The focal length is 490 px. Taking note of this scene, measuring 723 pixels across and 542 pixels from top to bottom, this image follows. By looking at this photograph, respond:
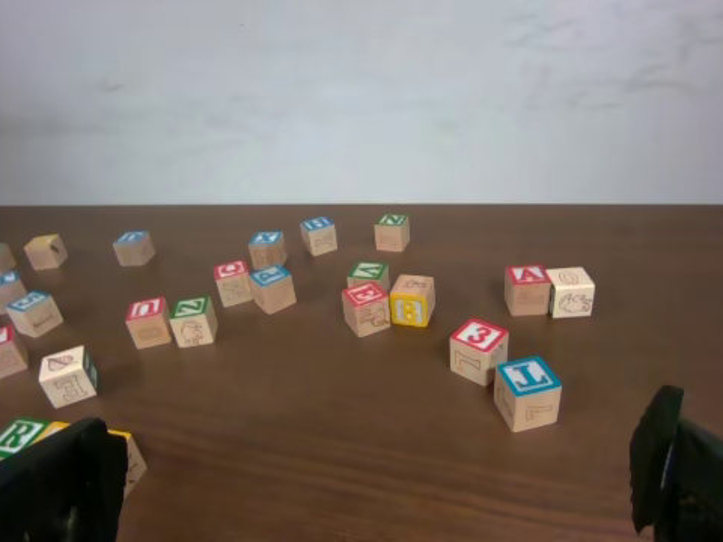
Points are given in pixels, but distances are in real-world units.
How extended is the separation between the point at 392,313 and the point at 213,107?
0.40m

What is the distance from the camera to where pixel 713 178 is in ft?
1.76

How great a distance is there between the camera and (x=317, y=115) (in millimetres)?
607

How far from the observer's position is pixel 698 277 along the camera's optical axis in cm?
43.0

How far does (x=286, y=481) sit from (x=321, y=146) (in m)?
0.44

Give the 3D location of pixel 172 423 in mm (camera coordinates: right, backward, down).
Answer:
(-133, -339, 107)

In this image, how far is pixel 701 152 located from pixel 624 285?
218 mm

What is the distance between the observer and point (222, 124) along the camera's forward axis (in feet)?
2.11

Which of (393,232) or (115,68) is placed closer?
(393,232)

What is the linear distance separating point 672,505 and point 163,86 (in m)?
0.69

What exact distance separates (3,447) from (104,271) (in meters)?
0.29

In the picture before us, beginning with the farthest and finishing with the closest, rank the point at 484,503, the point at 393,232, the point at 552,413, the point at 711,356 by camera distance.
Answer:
the point at 393,232
the point at 711,356
the point at 552,413
the point at 484,503

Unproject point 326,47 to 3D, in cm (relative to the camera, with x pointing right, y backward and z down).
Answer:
(-4.1, -56.6, -26.0)

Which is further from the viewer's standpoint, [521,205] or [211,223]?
[211,223]

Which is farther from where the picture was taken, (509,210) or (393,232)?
(509,210)

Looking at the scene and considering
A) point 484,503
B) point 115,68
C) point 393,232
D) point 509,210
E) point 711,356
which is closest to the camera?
point 484,503

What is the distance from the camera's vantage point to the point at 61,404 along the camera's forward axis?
1.192 feet

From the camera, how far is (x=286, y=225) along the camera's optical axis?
0.61m

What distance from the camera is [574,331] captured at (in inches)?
15.08

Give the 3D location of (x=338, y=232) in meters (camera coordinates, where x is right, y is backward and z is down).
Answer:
(-0.028, -0.583, -0.046)

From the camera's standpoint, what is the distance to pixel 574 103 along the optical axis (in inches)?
21.00

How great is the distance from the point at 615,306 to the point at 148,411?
37.7cm

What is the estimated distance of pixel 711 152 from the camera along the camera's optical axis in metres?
0.53
